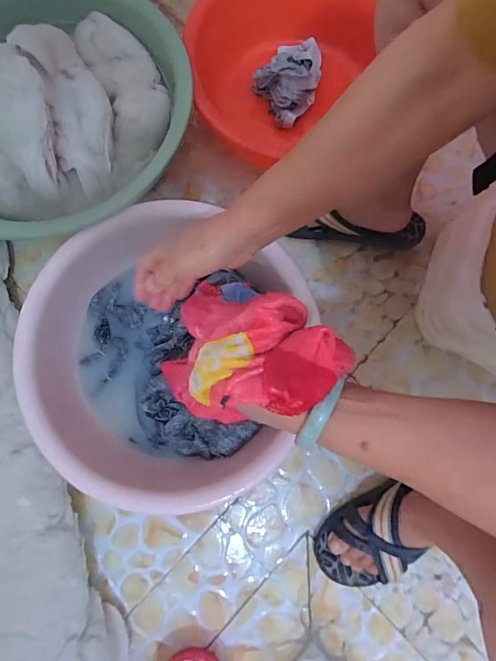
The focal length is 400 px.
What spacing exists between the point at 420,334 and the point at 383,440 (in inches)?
16.75

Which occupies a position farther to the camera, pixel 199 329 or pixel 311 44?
pixel 311 44

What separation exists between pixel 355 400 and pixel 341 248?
0.412 metres

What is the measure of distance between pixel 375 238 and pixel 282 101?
11.77 inches

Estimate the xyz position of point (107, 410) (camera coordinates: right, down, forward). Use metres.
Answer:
(-0.216, 0.119, 0.613)

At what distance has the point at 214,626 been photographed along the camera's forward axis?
0.629m

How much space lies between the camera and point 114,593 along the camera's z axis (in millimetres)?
624

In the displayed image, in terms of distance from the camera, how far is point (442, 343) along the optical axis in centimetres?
68.1

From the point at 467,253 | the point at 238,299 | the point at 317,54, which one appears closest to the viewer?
the point at 238,299

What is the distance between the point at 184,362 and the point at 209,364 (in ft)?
0.704

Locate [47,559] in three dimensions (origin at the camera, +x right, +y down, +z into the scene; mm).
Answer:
(-268, 299, 550)

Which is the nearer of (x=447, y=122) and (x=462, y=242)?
(x=447, y=122)

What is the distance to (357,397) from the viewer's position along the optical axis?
36.0 centimetres

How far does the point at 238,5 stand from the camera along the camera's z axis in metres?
0.650

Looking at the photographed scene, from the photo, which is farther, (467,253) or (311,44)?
(311,44)

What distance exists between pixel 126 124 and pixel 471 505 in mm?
626

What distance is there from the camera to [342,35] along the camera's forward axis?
0.734 metres

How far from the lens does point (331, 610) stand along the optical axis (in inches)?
25.06

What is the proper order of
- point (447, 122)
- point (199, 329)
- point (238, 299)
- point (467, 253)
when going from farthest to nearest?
point (467, 253) → point (238, 299) → point (199, 329) → point (447, 122)

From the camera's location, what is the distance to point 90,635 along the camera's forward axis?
22.05 inches

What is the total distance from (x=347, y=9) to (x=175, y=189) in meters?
0.462

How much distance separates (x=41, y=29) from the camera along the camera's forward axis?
1.666 feet

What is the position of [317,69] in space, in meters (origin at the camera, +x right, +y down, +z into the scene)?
(0.122, -0.465, 0.673)
